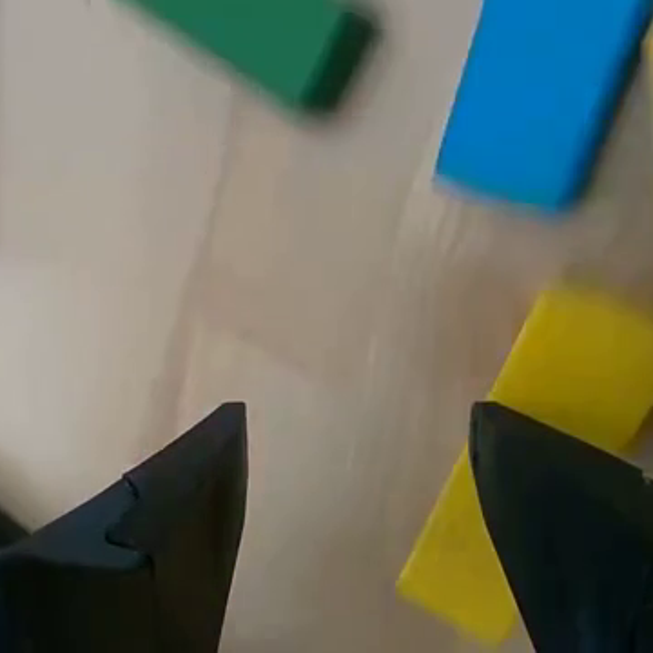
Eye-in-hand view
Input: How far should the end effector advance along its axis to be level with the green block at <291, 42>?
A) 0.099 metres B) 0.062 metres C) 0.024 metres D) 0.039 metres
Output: D) 0.039 metres
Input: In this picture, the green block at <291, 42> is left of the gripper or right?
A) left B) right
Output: A) left
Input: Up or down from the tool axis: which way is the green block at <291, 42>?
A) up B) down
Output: A) up
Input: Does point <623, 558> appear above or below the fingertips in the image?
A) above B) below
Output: B) below
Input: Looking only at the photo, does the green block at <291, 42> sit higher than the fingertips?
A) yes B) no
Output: A) yes
